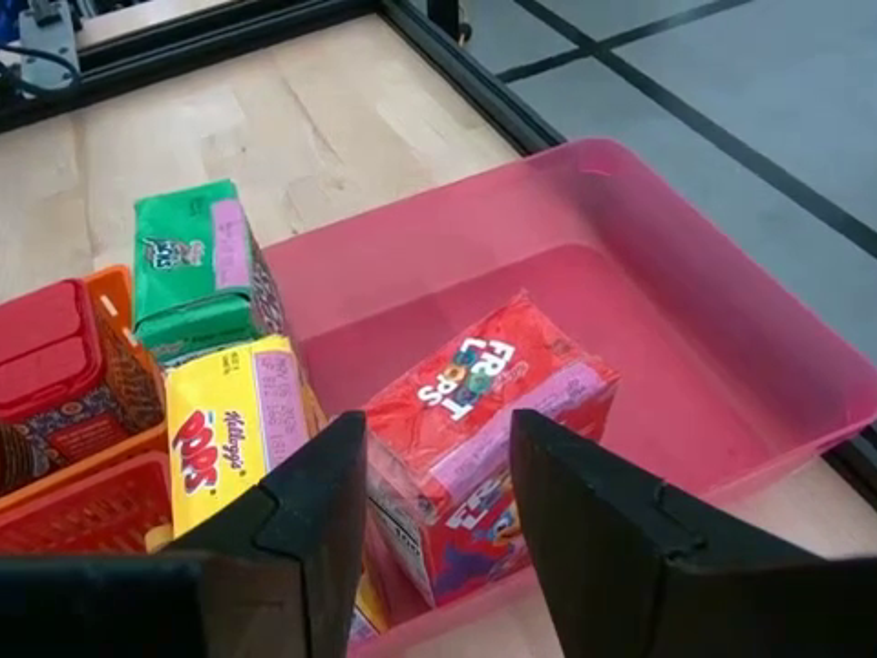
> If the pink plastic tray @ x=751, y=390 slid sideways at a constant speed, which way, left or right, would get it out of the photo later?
left
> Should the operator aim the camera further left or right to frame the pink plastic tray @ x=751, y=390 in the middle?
right
